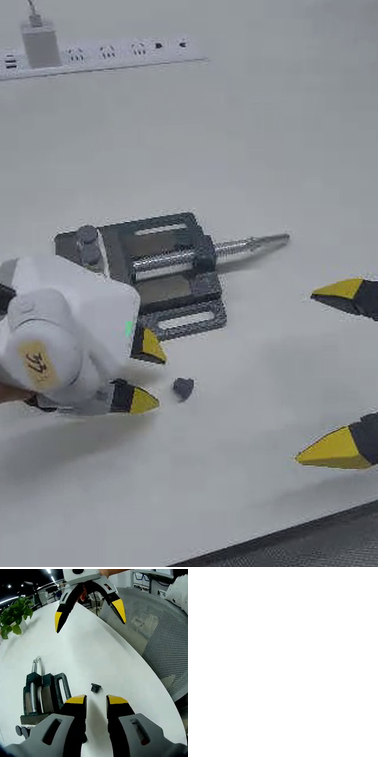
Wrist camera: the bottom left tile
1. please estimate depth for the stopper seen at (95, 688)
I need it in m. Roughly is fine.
It's 0.15 metres away.
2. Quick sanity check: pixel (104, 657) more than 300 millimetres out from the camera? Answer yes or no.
No
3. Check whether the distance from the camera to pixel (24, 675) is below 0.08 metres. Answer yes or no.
No
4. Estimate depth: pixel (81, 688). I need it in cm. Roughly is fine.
Maybe 16 centimetres.
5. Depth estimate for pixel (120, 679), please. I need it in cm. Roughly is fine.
About 16 centimetres.
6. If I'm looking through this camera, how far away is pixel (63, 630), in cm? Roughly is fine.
31 centimetres or so.
